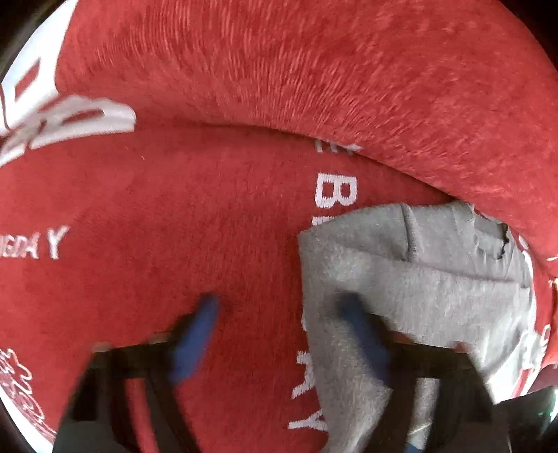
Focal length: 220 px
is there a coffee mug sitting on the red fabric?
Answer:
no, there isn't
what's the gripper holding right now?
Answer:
nothing
Looking at this photo, what's the depth of the spot at pixel (254,409)? I need it in inches. Roughly is fine.
Answer:
4 inches
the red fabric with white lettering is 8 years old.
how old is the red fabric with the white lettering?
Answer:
it's 8 years old.
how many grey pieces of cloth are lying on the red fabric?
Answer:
there's one grey piece of cloth.
